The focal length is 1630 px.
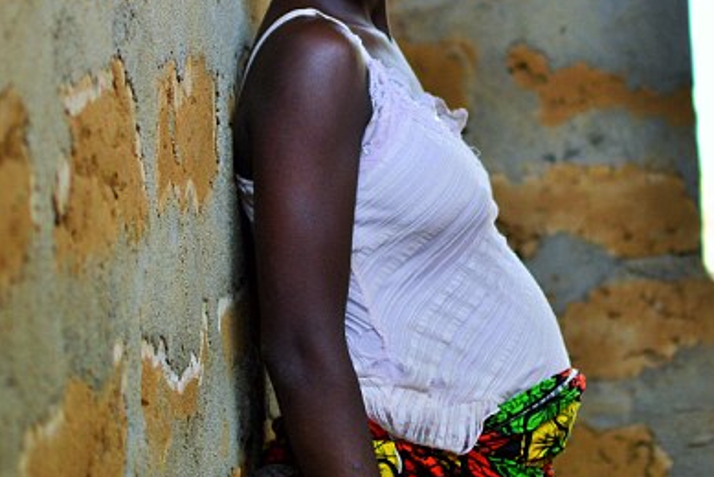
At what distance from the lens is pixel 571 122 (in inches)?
118

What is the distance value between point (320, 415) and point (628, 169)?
4.99 ft

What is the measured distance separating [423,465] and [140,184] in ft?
1.88

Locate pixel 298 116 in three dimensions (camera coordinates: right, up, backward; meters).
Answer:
(-0.06, 0.12, -1.59)

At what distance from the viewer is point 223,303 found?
5.57 ft

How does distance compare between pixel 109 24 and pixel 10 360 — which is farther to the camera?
pixel 109 24

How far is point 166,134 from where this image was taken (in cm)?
146

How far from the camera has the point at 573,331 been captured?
120 inches

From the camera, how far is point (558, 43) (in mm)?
2971

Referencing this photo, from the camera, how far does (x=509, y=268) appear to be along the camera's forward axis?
73.3 inches

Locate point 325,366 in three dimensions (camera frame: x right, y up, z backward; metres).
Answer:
(-0.03, -0.12, -1.59)

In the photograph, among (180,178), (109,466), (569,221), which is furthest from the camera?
(569,221)

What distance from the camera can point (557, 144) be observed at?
2.99m

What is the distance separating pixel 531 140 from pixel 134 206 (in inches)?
68.5

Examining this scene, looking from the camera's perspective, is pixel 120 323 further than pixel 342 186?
No

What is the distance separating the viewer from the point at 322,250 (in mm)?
1575

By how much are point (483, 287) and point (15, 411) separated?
85 cm

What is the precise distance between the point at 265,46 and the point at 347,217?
21 centimetres

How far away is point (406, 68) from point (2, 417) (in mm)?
946

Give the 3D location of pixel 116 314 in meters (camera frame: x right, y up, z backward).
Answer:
(-0.19, -0.06, -1.28)

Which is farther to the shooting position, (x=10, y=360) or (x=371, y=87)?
(x=371, y=87)

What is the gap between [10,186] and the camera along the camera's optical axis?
1032 millimetres

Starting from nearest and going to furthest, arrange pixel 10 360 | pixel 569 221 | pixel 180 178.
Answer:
pixel 10 360
pixel 180 178
pixel 569 221
